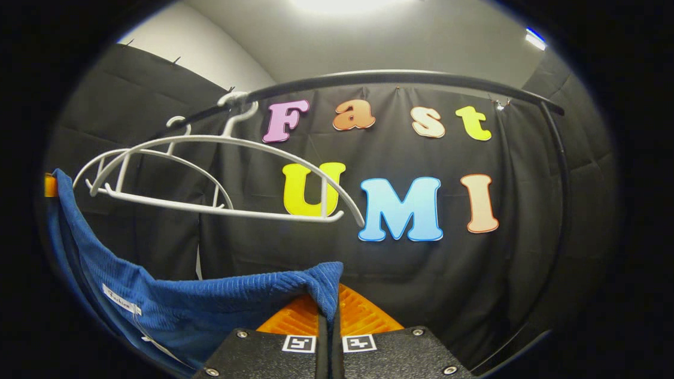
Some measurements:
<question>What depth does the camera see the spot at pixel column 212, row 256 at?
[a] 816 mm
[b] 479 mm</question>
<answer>[a] 816 mm</answer>
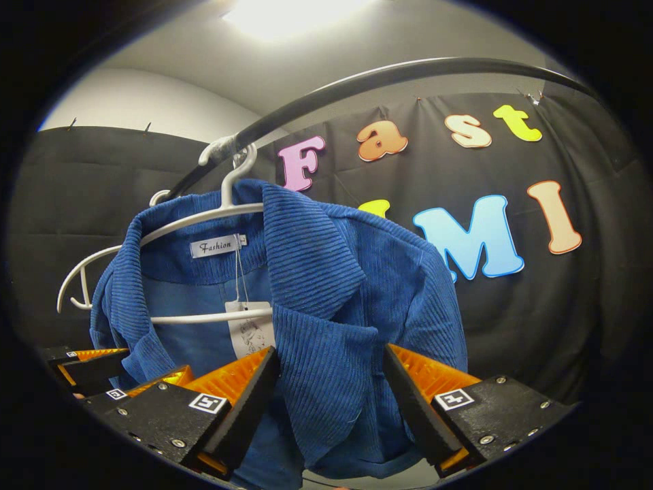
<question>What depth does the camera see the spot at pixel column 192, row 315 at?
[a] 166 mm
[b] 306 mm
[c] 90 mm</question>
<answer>[a] 166 mm</answer>
